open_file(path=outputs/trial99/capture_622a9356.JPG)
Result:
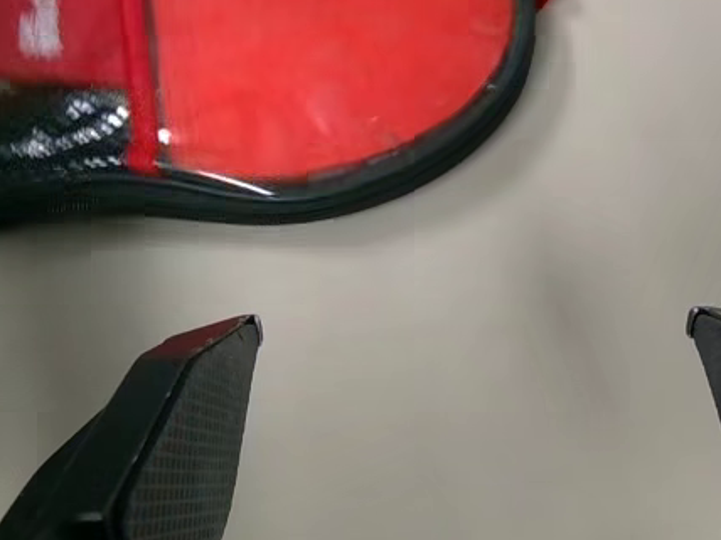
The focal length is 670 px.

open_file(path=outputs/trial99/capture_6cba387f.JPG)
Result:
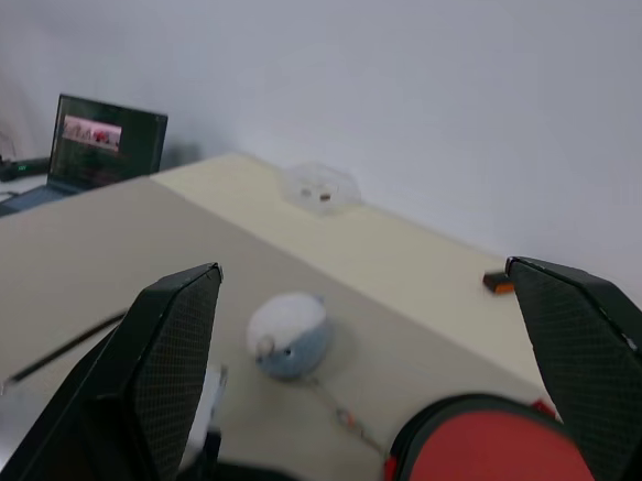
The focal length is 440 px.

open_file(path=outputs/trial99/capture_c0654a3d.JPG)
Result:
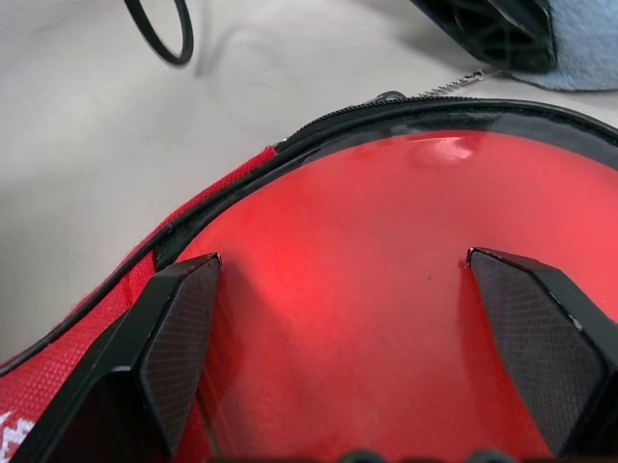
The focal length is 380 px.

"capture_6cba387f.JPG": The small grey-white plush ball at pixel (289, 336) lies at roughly 0.368 m from the camera.
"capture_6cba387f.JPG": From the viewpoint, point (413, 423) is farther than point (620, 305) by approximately 0.279 m.
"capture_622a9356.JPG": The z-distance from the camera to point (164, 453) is 0.068 m.
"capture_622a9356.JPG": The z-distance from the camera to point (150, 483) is 0.065 m.
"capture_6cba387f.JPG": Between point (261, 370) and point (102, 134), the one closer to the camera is point (261, 370).
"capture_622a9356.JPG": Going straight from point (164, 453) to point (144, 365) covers 0.013 m.
